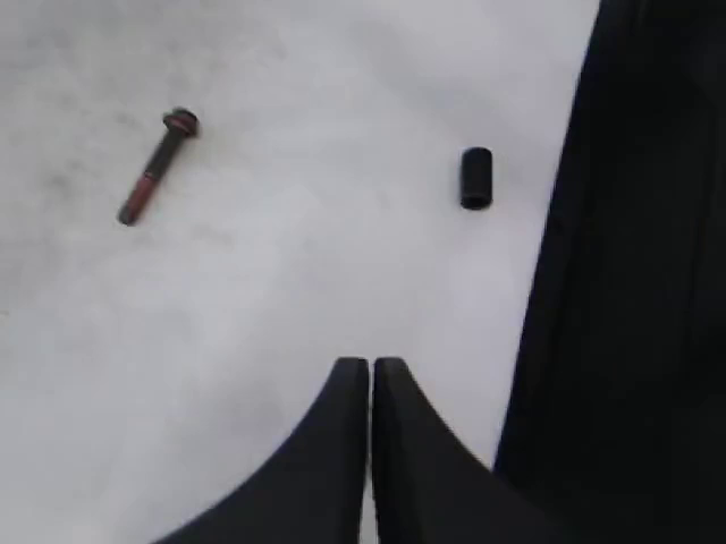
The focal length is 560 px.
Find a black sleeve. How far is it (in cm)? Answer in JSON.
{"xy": [475, 177], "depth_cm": 31.2}
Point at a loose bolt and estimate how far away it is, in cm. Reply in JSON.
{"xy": [157, 169], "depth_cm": 30.5}
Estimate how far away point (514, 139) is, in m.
0.34
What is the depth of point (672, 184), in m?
0.33
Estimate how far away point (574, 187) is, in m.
0.33
